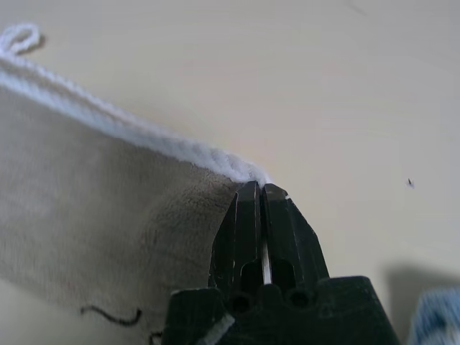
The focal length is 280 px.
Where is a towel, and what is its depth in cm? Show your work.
Position in the image: (116, 201)
Edge pixels: (23, 287), (132, 114)
Size in pixels = √((132 - 23)² + (287 - 114)²) = 204 px
True size ≈ 10.0 cm
Depth = focal length × true size / size in pixels = 280 × 10.0 / 204 = 13.7 cm
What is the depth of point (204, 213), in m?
0.15
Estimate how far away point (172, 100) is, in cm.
20.1
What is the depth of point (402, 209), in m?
0.20
